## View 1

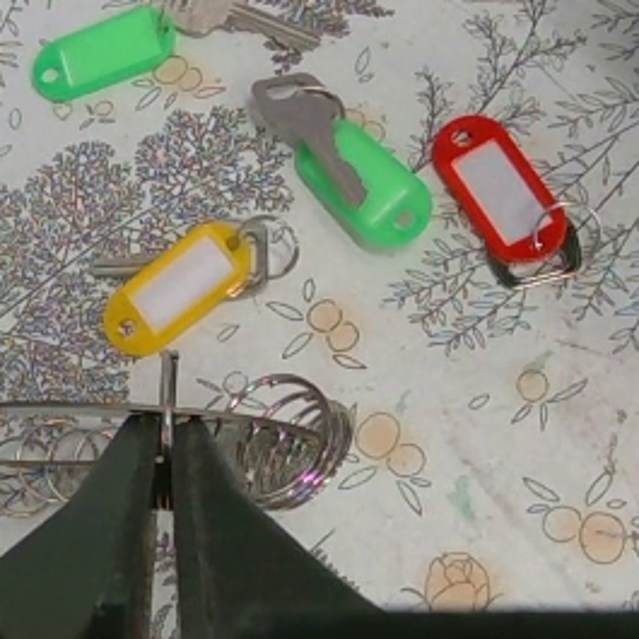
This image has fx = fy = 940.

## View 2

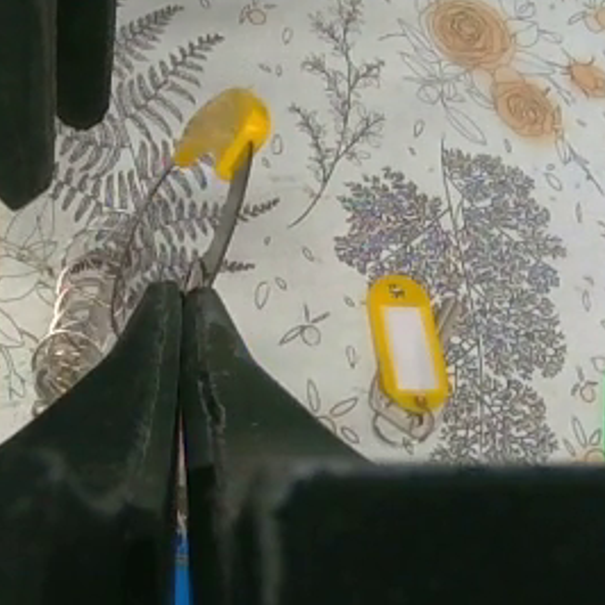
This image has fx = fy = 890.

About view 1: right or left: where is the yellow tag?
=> Left
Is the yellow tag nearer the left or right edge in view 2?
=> Right
